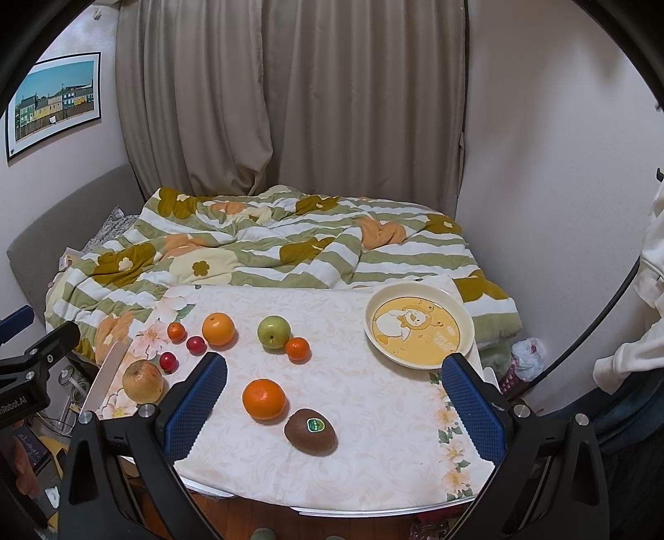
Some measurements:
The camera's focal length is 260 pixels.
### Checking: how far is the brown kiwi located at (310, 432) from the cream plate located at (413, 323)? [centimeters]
About 27.0cm.

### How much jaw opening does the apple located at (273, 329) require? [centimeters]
About 5.4cm.

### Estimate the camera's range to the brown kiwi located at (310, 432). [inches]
About 10.4in.

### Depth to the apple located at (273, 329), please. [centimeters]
About 38.4cm.

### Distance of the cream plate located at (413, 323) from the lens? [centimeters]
About 44.3cm.

